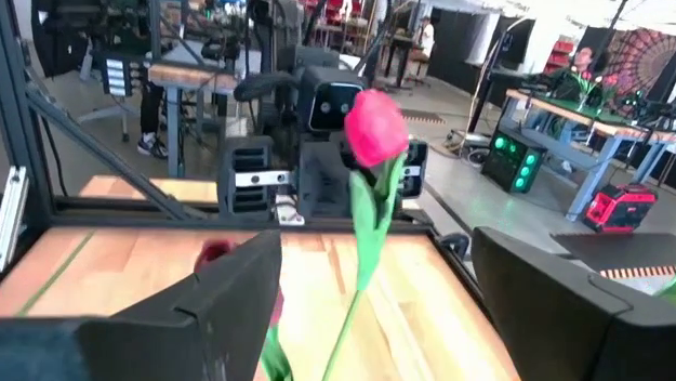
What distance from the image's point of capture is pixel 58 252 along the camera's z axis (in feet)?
1.778

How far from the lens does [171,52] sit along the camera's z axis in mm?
1933

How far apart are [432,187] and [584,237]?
124.7cm

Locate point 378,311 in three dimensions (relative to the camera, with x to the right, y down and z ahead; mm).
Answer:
(63, 190, 551)

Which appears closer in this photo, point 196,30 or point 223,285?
point 223,285

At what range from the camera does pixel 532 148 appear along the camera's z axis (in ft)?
10.332

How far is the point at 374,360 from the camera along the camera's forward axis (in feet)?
1.543

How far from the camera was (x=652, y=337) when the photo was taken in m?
0.051

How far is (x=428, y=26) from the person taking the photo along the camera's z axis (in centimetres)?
538.8

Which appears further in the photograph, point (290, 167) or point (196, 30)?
point (196, 30)

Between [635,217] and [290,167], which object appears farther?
[635,217]

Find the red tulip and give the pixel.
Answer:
[374,132]

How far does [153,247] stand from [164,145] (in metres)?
2.275

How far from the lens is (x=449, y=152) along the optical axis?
4056 mm

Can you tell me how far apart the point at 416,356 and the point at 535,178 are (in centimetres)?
356.1

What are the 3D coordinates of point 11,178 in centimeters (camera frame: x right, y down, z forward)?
(-49.7, -1.9, 52.7)

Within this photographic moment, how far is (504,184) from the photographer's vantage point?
3371 millimetres

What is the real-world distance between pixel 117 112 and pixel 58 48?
2.237 feet
